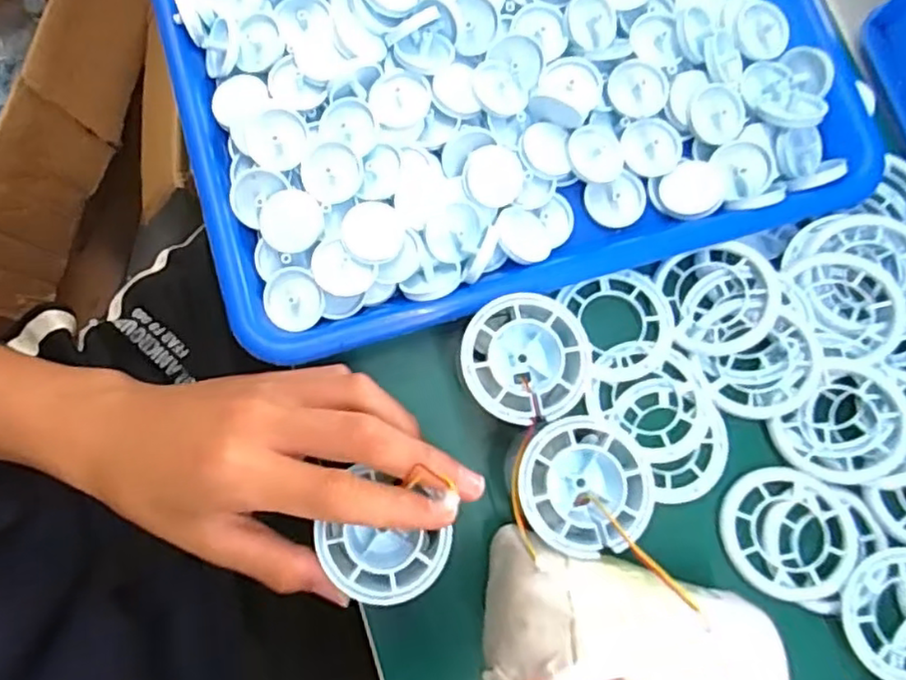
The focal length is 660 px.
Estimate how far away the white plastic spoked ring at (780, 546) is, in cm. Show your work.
Edge pixels: (719, 533), (859, 534)
Real size ~ 6.6 cm
Size in the image = sqrt((859 - 719)**2 + (534 - 533)**2) = 140 px
Distance = focal length * real size / size in the image = 660 * 6.6 / 140 = 31.1 cm
